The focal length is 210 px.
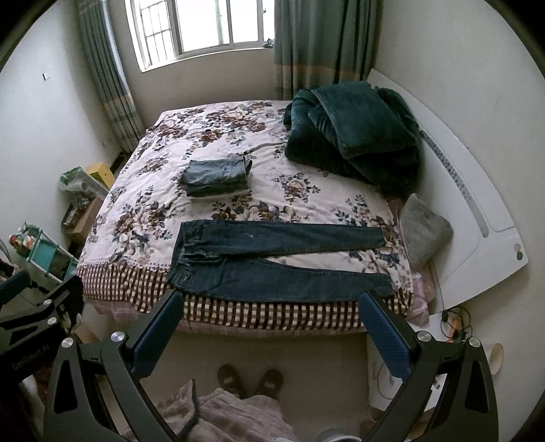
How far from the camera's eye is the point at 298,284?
2.742ft

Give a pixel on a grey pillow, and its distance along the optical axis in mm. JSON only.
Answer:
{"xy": [425, 227], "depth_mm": 899}

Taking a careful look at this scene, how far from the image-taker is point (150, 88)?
69.62 inches

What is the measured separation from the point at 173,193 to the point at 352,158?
1.041 m

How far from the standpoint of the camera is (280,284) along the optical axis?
32.87 inches

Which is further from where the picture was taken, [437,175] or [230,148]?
[230,148]

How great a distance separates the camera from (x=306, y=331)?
797 millimetres

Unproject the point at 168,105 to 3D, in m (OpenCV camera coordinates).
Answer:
(-1.250, -1.508, 1.997)

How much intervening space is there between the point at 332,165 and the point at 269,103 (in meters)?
1.054

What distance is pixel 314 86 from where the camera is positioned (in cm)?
177.7

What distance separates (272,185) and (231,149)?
0.439 metres

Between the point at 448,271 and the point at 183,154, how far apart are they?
179.0 centimetres

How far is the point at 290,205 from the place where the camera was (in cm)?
106.8

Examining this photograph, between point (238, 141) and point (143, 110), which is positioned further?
point (143, 110)

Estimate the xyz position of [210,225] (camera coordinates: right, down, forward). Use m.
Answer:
(-0.279, -0.019, 0.937)

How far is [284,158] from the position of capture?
1.279 metres

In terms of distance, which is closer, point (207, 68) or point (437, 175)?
point (437, 175)

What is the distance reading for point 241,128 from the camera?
1.482m
